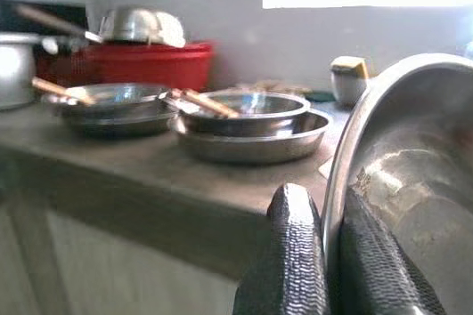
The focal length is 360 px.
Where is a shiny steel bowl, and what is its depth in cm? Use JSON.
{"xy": [137, 24], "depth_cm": 72.3}
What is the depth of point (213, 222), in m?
0.299
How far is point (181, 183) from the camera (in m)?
0.323
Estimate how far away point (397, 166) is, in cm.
14.9
